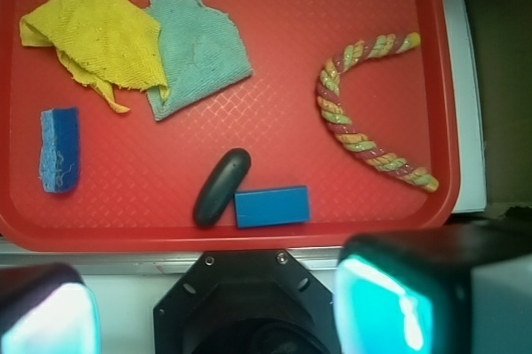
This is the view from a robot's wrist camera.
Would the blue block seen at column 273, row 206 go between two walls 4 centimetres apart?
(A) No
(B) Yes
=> B
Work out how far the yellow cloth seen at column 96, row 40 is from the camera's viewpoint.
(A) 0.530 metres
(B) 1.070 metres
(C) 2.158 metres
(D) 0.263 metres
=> D
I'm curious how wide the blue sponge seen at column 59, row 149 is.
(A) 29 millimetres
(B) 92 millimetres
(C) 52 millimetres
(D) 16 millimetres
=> A
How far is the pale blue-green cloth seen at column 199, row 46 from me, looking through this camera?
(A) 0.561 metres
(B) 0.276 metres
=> B
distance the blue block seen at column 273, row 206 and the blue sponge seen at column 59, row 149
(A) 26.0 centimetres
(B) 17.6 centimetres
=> B
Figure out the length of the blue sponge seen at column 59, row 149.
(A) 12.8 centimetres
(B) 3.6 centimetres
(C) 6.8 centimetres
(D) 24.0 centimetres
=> C
